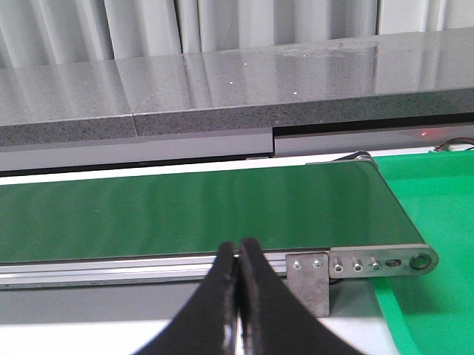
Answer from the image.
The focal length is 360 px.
Q1. Robot, how far are your fingertips from the green tray located at (428, 308)?
A1. about 10.6 inches

